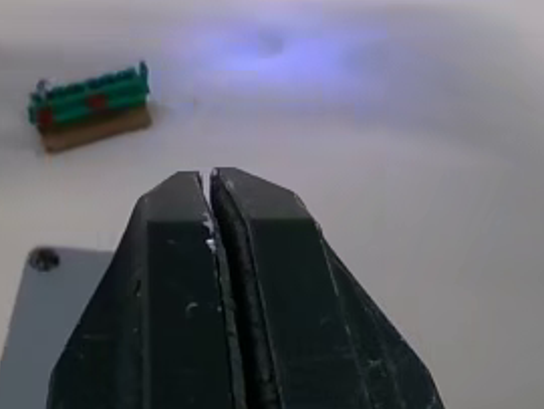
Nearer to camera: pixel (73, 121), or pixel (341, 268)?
Pixel (341, 268)
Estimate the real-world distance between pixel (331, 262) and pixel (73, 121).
Approx. 24.8 cm
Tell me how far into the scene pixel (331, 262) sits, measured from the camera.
Approx. 7.5 cm
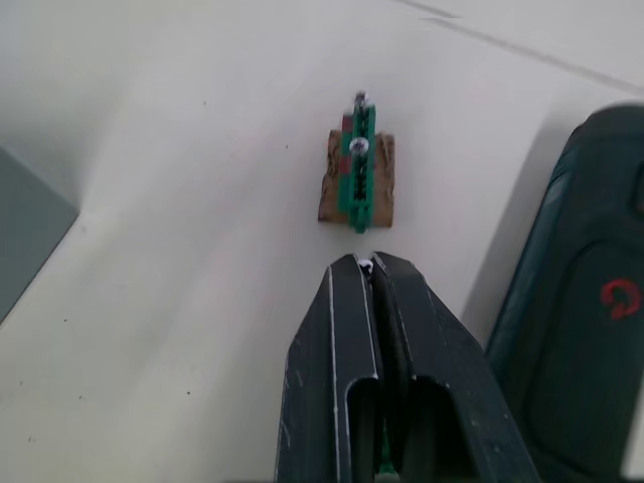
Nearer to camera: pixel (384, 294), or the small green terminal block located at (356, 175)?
Pixel (384, 294)
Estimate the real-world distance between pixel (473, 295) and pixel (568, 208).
Approx. 4.1 cm
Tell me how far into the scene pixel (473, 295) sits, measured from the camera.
Approx. 13.7 cm
